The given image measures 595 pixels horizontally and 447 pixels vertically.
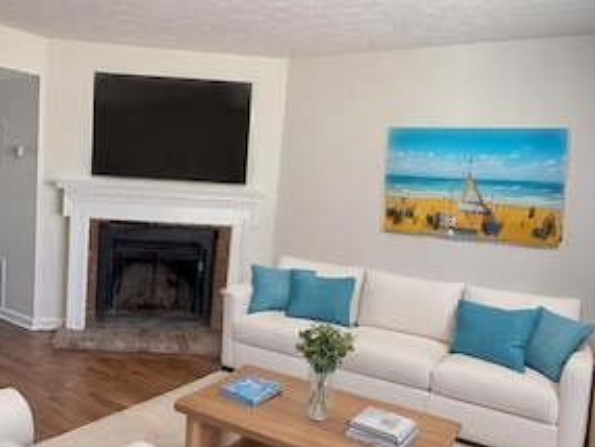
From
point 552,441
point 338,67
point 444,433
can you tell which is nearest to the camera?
point 444,433

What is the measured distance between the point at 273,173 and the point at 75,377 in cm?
254

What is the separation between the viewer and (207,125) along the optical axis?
498cm

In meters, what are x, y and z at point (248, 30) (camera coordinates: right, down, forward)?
(-0.39, -1.40, 4.18)

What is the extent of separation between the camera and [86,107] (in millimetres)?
4705

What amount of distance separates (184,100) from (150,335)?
2083 millimetres

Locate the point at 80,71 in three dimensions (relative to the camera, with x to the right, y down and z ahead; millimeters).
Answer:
(-1894, -1322, 4649)

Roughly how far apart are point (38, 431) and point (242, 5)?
110 inches

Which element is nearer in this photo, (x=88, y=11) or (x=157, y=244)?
(x=88, y=11)

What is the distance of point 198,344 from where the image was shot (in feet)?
15.8

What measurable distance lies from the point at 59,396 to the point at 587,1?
3807 mm

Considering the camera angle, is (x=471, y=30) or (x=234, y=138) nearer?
(x=471, y=30)

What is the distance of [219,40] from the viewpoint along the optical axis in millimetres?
4502

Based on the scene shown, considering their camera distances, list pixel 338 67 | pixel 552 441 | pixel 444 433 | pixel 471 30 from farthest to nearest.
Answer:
pixel 338 67
pixel 471 30
pixel 552 441
pixel 444 433

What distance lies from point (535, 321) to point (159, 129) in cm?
312

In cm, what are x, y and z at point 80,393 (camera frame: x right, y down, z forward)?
(-143, 113, 349)

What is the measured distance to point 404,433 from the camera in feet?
8.40

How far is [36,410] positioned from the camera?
3146 millimetres

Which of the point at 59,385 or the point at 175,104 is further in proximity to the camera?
the point at 175,104

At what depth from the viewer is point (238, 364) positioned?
4.23 m

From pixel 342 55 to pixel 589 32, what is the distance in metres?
1.67

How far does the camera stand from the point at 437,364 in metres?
3.73

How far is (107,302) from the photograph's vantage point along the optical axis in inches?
199
